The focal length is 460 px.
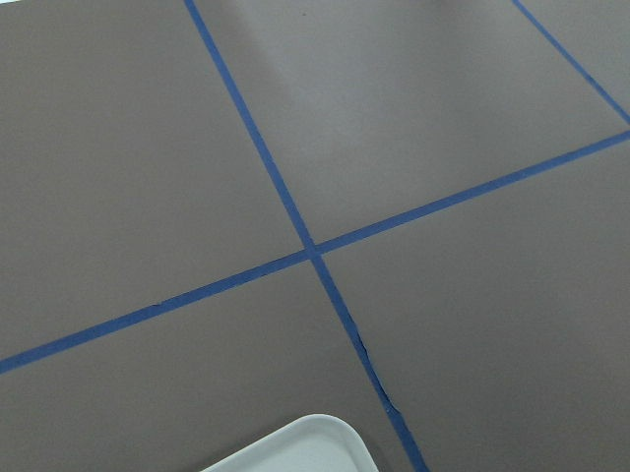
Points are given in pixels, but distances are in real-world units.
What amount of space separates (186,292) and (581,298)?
13.37 inches

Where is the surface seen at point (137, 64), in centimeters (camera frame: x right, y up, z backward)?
(-18.6, 18.2, -47.6)

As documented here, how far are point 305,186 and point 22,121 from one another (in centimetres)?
27.4

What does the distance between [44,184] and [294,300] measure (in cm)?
24.4

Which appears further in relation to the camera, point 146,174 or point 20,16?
point 20,16

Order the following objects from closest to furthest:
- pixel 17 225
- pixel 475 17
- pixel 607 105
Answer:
pixel 17 225 < pixel 607 105 < pixel 475 17

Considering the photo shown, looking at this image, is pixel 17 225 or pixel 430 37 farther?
pixel 430 37

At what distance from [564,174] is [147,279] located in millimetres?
412

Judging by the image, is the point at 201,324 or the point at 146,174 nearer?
the point at 201,324

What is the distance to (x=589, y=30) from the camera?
57.8 cm

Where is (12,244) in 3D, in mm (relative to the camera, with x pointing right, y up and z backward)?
(-248, -5, -374)

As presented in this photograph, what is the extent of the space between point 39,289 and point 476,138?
0.427 meters

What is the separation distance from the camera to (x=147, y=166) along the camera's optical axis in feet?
1.380

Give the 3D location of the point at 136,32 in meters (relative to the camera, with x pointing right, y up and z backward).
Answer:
(-0.195, 0.224, -0.497)

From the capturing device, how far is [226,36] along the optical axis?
1.668ft

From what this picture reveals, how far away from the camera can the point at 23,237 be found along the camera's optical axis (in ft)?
1.239

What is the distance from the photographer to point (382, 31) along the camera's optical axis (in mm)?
537

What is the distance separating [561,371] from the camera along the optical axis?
370 mm

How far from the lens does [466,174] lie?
45.3 centimetres

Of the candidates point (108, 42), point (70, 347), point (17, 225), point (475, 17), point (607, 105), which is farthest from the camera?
point (475, 17)

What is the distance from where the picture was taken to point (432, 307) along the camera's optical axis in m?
0.385

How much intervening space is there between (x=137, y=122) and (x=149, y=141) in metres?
0.026

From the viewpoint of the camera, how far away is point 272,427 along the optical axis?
1.082 ft
